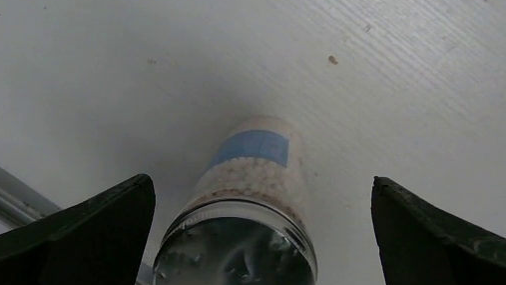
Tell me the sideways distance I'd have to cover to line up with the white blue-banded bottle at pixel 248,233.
Left by 0.003 m

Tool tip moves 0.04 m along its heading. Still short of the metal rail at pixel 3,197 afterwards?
Yep

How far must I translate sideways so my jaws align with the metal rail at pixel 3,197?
Left by 0.199 m

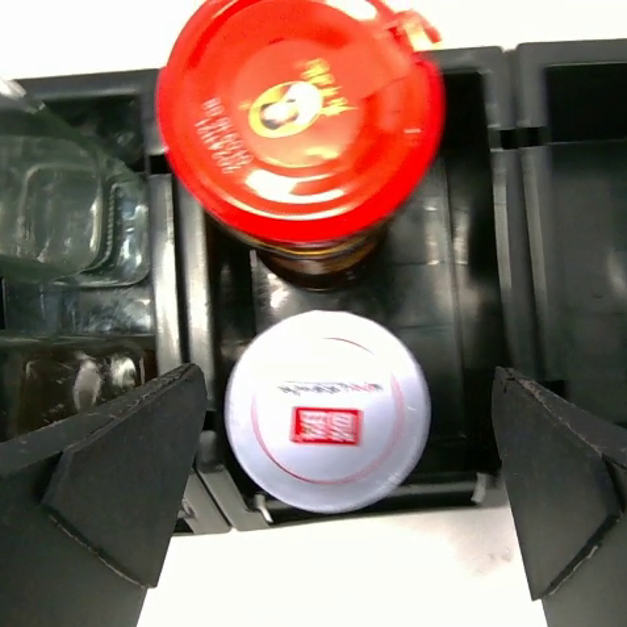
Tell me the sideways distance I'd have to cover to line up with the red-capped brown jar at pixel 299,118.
Left by 0.010 m

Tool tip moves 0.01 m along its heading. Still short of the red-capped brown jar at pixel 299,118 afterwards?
Yep

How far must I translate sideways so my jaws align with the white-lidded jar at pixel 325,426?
Left by 0.006 m

